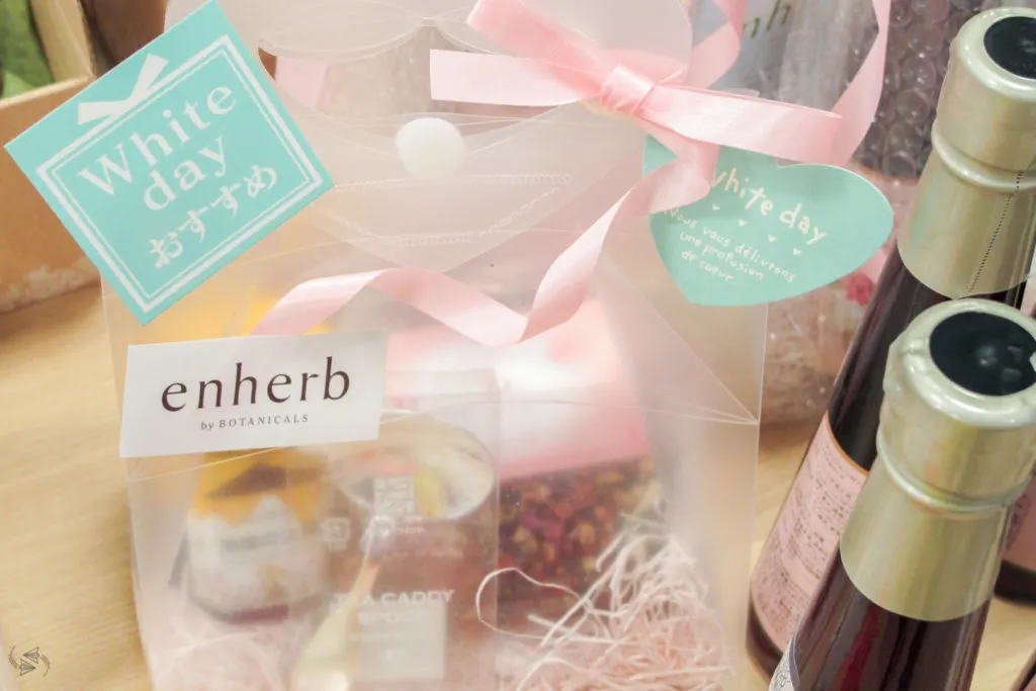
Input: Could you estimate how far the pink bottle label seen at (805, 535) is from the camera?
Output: 0.343 meters
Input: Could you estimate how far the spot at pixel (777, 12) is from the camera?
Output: 0.374 meters
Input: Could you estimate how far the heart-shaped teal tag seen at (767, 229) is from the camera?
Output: 0.326 meters
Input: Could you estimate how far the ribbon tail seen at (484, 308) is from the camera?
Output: 0.337 meters
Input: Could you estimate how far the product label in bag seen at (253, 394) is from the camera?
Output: 0.333 meters
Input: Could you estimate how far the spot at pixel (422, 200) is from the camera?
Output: 0.346 meters
